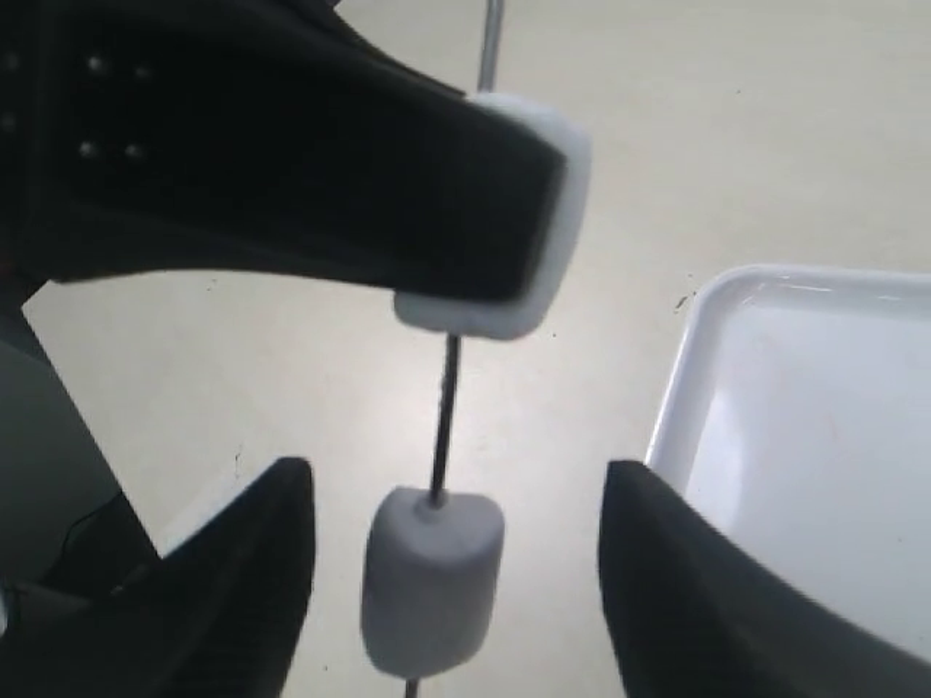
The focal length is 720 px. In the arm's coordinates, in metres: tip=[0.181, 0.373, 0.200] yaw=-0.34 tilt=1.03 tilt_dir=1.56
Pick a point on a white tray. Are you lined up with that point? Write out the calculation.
White tray: at (793, 432)
Spot straight below the gripper: (709, 678)
Gap right in the picture ≈ 0.052 m
Gap up in the picture ≈ 0.094 m
Picture right, in the arm's axes = (cos(yaw), sin(yaw)) = (cos(-0.34), sin(-0.34)) = (0.943, -0.333)
Picture up, in the arm's axes = (-sin(yaw), cos(yaw)) = (0.333, 0.943)
Move = gap right · picture right + gap up · picture up = 0.052 · (0.943, -0.333) + 0.094 · (0.333, 0.943) = (0.080, 0.071) m
Goal = tip + move = (0.181, 0.373) + (0.080, 0.071) = (0.261, 0.444) m
Distance to move = √(0.080² + 0.071²) = 0.107 m
Lined up (within 0.02 m)? 0.107 ≥ 0.02, so no
